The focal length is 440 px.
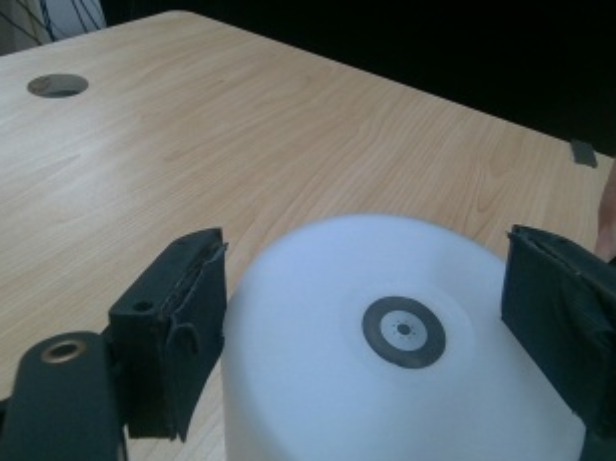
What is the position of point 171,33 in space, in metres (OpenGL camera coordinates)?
(-0.162, 0.236, -0.523)

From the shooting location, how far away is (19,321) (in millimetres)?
223

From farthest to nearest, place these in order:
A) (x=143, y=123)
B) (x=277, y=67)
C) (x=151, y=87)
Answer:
(x=277, y=67) → (x=151, y=87) → (x=143, y=123)

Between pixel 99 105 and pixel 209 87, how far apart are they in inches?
4.06

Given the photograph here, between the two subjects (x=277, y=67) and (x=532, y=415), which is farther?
(x=277, y=67)

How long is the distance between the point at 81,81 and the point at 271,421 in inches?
16.85

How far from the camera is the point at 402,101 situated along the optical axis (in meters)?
0.461

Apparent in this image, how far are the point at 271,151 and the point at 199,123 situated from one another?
0.237ft

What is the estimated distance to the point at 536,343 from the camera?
3.20 inches

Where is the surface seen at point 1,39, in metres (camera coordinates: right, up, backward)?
(-0.993, 0.621, -1.429)

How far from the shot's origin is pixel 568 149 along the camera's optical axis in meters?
0.430

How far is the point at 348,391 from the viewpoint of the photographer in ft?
0.285

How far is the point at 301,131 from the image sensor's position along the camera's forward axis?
0.391 meters

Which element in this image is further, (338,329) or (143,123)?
(143,123)

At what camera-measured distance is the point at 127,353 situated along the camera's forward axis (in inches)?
2.61

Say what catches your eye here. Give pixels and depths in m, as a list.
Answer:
- cup (394,361): 0.093 m

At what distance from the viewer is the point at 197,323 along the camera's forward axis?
78mm

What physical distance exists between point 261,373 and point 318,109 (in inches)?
14.55
